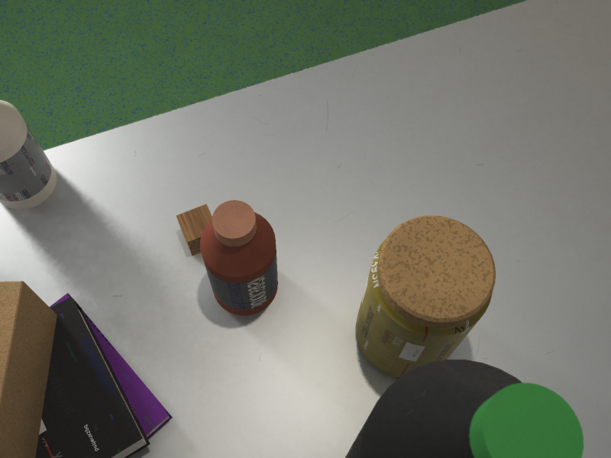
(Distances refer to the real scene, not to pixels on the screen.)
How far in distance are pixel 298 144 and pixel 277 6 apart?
4.303 feet

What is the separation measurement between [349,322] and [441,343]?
121mm

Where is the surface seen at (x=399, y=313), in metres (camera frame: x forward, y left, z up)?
(0.402, -0.060, -0.054)

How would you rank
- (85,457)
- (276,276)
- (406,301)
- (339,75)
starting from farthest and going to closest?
(339,75)
(276,276)
(85,457)
(406,301)

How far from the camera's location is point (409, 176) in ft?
1.951

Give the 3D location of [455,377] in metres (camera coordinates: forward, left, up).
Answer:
(0.249, -0.059, -0.059)

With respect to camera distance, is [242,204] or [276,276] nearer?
[242,204]

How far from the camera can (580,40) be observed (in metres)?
0.677

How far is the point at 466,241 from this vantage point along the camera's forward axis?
412 millimetres

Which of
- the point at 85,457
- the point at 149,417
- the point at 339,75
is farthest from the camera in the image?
the point at 339,75

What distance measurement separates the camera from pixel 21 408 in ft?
1.355

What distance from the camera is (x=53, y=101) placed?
1628 millimetres

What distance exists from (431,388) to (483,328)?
0.298 metres

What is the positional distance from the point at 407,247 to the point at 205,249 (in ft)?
0.481

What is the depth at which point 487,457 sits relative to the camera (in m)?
0.188

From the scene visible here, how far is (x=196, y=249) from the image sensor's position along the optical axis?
0.547 meters

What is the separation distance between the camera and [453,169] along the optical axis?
0.599 metres

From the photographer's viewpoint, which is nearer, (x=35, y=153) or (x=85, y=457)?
(x=85, y=457)

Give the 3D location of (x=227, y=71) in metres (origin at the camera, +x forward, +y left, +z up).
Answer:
(1.684, 0.209, 0.422)

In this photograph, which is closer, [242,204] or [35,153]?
[242,204]

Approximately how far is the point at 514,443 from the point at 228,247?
28.5 cm

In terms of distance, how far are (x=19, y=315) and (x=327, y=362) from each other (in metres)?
0.234

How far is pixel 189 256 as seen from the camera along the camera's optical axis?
55.3 cm
